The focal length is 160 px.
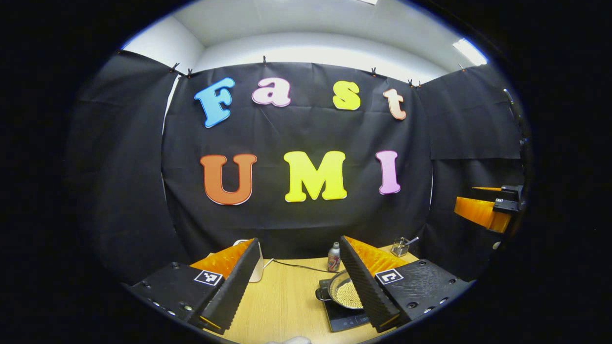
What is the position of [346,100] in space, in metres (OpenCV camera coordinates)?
(0.254, -0.506, 0.854)

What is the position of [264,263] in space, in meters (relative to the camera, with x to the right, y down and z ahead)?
(-0.210, 0.530, 0.647)

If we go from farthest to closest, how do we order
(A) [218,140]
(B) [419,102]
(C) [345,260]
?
(B) [419,102], (A) [218,140], (C) [345,260]

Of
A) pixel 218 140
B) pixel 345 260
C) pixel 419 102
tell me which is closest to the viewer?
pixel 345 260

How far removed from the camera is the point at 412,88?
989 mm

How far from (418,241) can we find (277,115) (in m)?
1.415

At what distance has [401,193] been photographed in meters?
0.908

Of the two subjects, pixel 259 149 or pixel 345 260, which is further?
pixel 259 149

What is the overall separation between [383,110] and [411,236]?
1.069 meters

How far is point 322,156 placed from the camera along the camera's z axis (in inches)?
32.37

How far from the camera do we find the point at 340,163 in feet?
2.743

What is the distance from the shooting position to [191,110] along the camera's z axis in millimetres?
691

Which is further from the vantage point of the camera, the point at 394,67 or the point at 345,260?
the point at 394,67

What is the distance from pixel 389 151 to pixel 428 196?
52.0 centimetres

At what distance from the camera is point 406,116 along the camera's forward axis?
3.074 ft

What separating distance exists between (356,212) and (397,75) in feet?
4.481

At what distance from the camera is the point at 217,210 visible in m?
0.713

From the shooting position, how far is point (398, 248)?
64.2 centimetres

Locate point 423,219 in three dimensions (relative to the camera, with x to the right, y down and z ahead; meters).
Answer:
(0.895, 0.404, 0.890)

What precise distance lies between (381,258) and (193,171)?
2.963 ft

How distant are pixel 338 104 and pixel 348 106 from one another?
0.071 metres

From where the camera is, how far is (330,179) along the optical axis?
823 mm

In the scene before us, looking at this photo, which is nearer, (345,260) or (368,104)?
(345,260)
